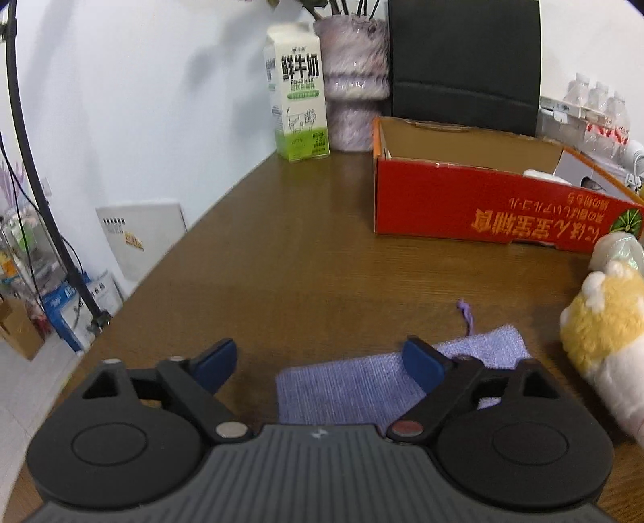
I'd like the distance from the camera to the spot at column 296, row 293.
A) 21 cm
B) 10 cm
A)
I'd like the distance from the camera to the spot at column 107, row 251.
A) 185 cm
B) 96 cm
B)
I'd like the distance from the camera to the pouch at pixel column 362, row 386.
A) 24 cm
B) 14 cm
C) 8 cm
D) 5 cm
B)
